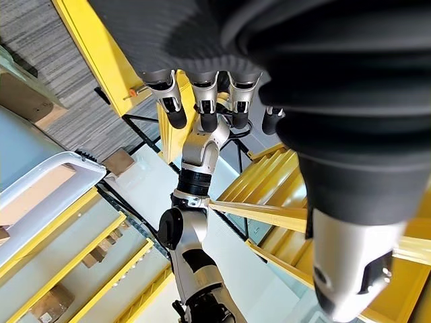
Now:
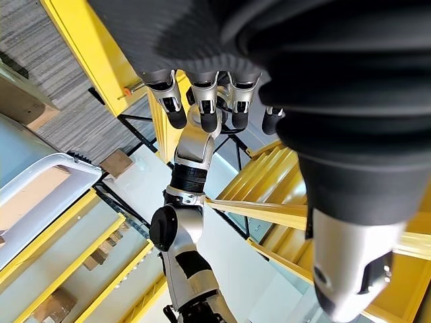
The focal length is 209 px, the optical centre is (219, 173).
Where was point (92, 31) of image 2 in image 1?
[102, 34]
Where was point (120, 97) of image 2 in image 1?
[125, 97]
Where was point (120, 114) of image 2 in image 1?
[125, 114]
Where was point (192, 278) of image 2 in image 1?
[198, 273]
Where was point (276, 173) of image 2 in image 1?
[276, 176]
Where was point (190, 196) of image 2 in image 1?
[195, 199]
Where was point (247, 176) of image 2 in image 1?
[248, 178]
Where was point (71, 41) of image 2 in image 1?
[81, 42]
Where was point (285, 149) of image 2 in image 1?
[286, 153]
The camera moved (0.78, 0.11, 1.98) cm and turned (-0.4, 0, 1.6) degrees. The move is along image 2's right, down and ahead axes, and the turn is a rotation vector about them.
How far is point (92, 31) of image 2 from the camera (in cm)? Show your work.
In image 1: (102, 34)
Lens distortion: small
Without the rotation = (102, 34) rotated by (0.4, 0, -1.6) degrees = (98, 35)
Parallax in x = 98 - 92 = 6 px, too small to triangulate
Depth by eye: about 72.8 cm
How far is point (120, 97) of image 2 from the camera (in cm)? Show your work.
In image 1: (125, 97)
Lens distortion: small
Without the rotation = (125, 97) rotated by (0.4, 0, -1.6) degrees = (123, 98)
Parallax in x = 123 - 120 = 3 px, too small to triangulate
Depth by eye: about 117.6 cm
